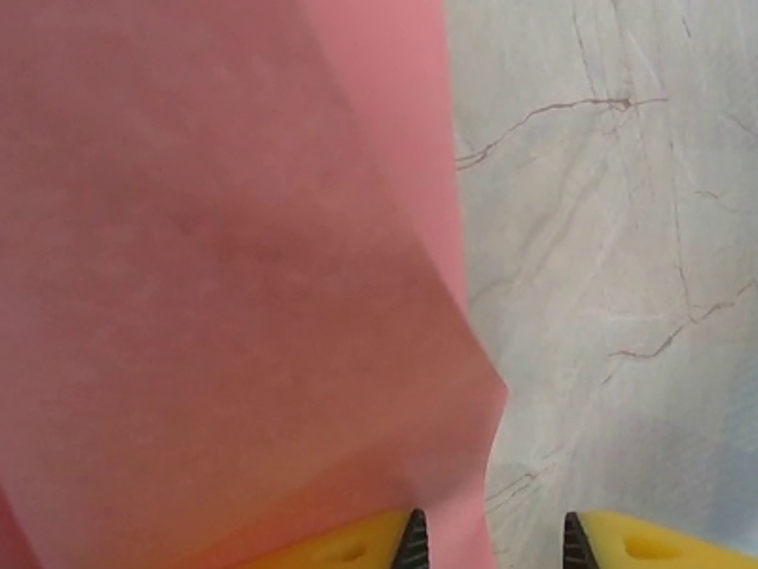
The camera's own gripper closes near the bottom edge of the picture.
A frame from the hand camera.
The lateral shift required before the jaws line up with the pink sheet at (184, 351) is 3 centimetres left.
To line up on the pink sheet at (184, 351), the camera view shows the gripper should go up.
